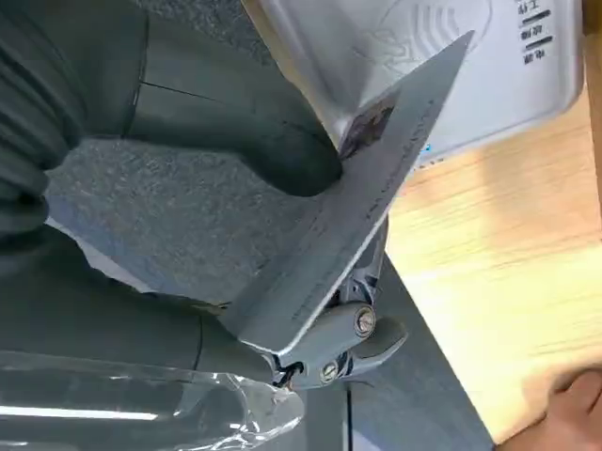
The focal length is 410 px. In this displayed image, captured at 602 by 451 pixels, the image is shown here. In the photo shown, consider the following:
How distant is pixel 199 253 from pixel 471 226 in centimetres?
139.5

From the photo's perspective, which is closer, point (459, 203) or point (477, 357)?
point (459, 203)

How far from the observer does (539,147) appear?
0.187 metres

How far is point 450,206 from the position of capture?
21.5cm

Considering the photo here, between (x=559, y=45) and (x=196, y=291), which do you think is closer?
(x=559, y=45)

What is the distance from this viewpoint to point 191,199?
133.3 centimetres

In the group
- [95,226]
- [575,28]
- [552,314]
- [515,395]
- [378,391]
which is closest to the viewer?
[575,28]

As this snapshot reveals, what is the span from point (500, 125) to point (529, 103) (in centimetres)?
1.1

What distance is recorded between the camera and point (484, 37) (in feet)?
0.408

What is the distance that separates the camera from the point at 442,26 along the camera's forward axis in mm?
123

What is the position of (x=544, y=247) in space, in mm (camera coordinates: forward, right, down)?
(235, 146, 13)

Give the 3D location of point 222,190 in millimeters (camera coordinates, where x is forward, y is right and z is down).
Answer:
(1289, -244, -110)

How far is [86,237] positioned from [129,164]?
42.7 centimetres

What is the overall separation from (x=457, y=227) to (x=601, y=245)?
9.3cm

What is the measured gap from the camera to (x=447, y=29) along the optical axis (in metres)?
0.124

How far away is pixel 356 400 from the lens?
2.382m

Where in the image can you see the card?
(352, 201)

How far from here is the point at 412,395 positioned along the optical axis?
7.558 feet
